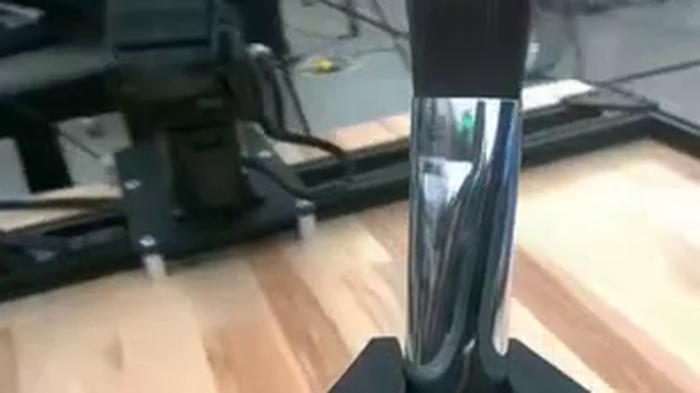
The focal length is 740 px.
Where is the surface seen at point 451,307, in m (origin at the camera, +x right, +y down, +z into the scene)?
(0.012, 0.013, 0.086)

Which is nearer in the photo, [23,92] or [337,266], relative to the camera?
[337,266]

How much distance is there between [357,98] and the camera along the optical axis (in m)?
3.380

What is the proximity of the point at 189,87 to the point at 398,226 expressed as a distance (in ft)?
0.545

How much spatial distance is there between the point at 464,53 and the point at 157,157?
17.60 inches

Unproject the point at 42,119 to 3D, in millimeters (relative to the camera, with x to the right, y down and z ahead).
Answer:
(-304, -76, 747)

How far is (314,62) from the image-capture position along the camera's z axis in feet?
12.769

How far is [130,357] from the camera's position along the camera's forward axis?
405mm

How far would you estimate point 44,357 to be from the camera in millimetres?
414

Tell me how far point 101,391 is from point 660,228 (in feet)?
1.152

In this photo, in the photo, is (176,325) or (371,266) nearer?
(176,325)

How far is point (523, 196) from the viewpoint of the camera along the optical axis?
533mm

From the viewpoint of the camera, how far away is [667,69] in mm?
3397

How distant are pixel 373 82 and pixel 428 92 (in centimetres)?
352.3

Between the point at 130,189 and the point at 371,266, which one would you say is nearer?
the point at 371,266

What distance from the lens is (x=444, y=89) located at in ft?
0.272

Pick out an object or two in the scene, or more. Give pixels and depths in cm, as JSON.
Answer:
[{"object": "silver-ferruled brush", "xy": [464, 78], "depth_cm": 8.2}]

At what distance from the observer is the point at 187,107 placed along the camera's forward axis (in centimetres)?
47.7
